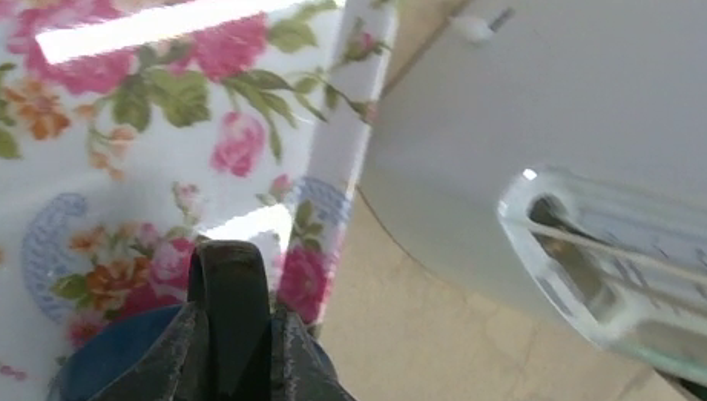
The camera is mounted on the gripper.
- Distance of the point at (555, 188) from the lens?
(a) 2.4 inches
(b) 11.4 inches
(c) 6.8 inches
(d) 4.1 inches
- c
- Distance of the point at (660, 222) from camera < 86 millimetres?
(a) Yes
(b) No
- b
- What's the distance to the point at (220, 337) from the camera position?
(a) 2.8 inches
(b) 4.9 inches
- b
